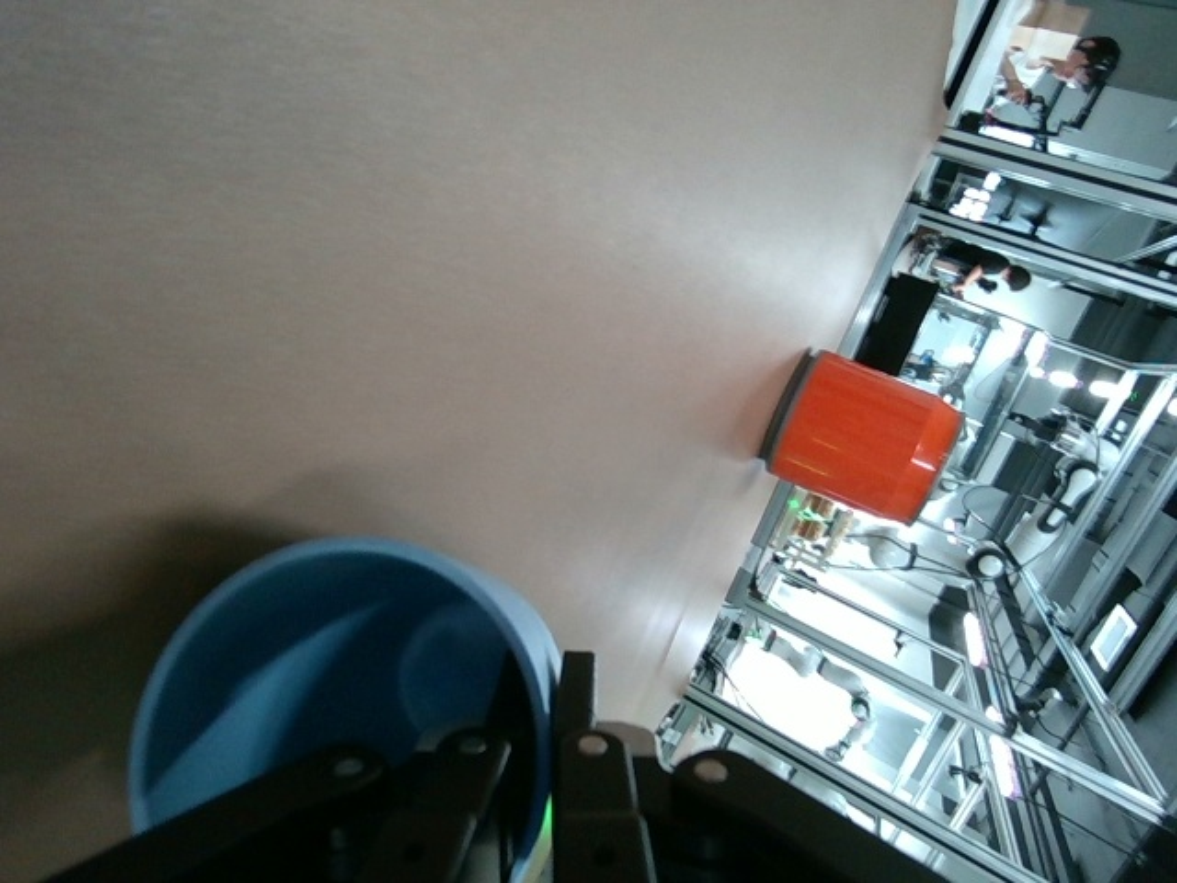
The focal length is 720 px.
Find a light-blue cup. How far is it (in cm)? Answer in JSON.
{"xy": [370, 642], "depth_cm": 18.9}
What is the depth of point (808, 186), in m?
0.51
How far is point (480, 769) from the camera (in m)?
0.11
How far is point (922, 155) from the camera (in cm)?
123.8
